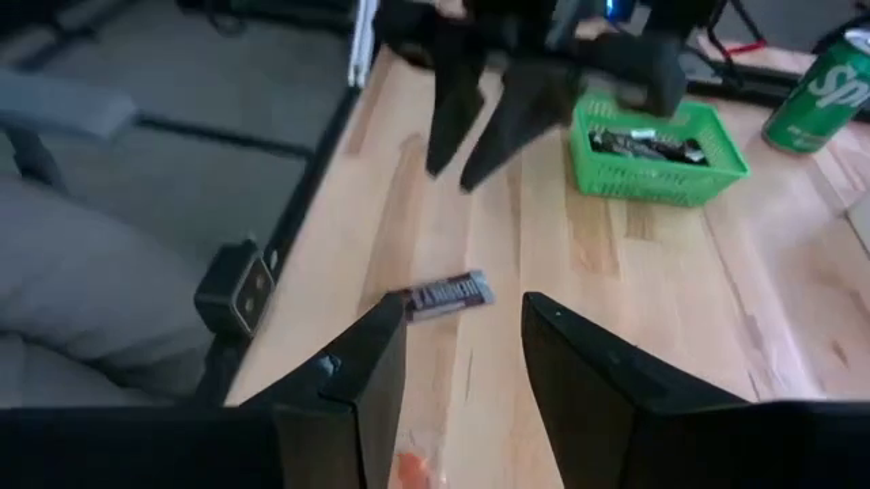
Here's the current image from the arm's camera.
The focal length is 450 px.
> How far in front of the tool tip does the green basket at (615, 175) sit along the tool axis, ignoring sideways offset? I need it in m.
0.307
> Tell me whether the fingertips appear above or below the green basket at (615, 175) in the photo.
below
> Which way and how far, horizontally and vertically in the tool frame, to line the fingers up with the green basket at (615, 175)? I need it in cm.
right 15.8, then down 3.2
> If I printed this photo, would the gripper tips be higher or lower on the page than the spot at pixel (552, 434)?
higher
